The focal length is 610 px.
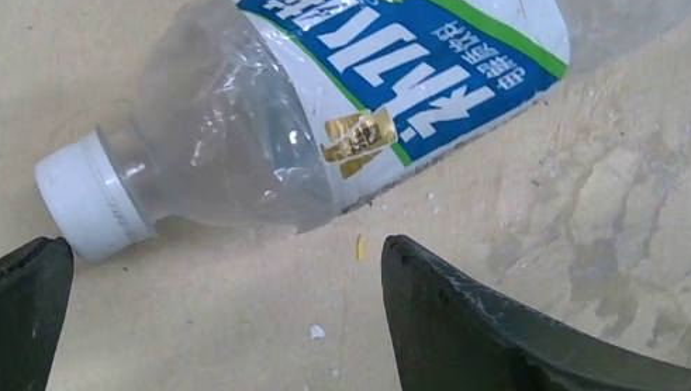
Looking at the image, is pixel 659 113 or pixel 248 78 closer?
pixel 248 78

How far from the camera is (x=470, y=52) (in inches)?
5.68

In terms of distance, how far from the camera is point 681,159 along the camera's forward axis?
276 mm

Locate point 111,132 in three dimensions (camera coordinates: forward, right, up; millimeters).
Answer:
(140, -57, 15)

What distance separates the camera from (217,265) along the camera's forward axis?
0.200 metres

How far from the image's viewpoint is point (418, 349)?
0.402ft

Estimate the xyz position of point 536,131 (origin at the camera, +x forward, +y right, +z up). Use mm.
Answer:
(242, 71, 25)

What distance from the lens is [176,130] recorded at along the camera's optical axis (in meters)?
0.132

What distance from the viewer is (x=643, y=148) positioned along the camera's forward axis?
26.7cm

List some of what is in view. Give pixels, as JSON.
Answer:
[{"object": "clear blue-labelled bottle", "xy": [396, 59]}]

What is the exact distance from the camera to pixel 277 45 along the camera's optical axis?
12.7cm

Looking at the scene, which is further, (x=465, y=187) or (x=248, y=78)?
(x=465, y=187)

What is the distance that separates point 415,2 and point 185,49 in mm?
53

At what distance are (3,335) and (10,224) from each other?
3.18 inches

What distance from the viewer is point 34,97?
0.540 ft

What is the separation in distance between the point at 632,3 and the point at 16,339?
0.542 feet

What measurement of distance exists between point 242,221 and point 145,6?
0.077 m

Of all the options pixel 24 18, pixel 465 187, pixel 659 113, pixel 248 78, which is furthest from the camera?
pixel 659 113
